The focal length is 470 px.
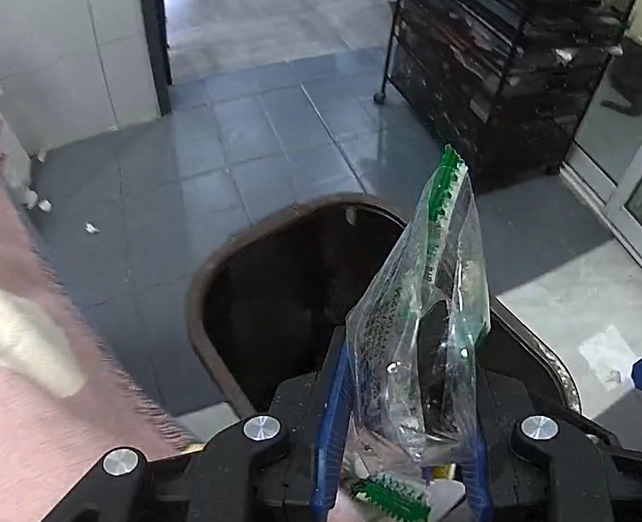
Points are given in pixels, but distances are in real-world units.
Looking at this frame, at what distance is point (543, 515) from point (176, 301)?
0.971 meters

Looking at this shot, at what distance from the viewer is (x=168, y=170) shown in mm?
1201

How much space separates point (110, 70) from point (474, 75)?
37.98 inches

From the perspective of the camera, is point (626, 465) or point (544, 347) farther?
point (544, 347)

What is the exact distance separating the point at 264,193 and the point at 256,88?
1.559ft

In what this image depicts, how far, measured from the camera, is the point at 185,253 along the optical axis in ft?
3.410

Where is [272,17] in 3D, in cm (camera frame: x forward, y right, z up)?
(204.5, -27.1, 115.1)

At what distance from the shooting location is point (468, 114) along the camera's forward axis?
40.38 inches

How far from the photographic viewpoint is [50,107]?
3.760ft

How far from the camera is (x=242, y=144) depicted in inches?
49.73

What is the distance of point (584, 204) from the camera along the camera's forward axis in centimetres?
114.4

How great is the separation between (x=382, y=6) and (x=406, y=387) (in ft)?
8.030

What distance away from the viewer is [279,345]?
1.785ft

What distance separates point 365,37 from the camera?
1914 mm

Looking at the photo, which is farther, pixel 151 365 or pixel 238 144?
pixel 238 144

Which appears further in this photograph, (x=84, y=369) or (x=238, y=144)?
(x=238, y=144)

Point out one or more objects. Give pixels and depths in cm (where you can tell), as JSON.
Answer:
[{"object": "black wire rack", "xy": [517, 11]}, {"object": "dark brown trash bin", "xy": [217, 273], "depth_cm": 38.1}]

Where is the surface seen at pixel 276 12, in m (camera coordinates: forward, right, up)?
(2.070, -0.258, 1.191)
